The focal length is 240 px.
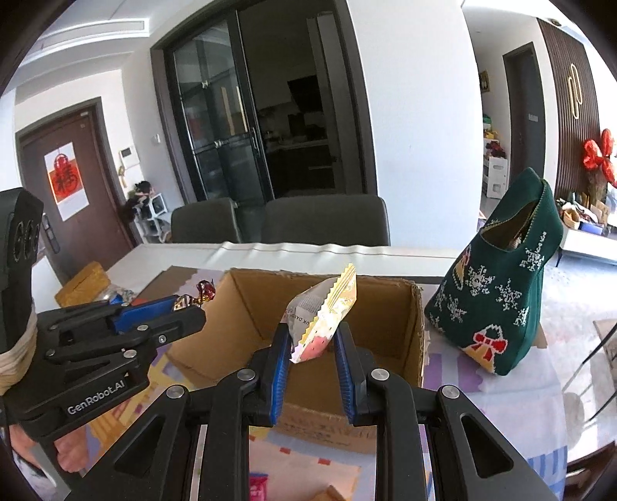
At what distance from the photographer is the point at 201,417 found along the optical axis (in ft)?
0.198

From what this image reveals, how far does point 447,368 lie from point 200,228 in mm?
943

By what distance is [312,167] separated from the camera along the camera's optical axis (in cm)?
322.5

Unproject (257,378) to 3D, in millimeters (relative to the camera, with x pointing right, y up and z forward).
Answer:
(-18, -38, 73)

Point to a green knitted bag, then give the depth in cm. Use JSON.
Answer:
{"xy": [505, 293], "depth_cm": 20.6}

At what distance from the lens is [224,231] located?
34.14 inches

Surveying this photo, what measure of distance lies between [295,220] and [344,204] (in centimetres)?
14.9

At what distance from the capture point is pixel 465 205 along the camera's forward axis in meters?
1.100

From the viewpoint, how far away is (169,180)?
5.625 feet

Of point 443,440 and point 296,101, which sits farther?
point 296,101

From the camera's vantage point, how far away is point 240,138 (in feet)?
4.738

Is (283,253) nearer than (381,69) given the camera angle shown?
Yes

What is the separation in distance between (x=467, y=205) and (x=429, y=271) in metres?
0.938

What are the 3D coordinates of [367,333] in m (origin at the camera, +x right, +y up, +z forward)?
(0.071, -0.088, 0.291)

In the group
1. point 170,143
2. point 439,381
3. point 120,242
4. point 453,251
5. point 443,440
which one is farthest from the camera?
point 120,242

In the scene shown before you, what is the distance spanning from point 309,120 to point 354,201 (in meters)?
3.131

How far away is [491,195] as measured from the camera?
2.525 metres

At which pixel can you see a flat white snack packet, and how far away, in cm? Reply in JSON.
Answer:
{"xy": [324, 318], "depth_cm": 9.9}

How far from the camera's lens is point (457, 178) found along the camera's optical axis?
1035 millimetres
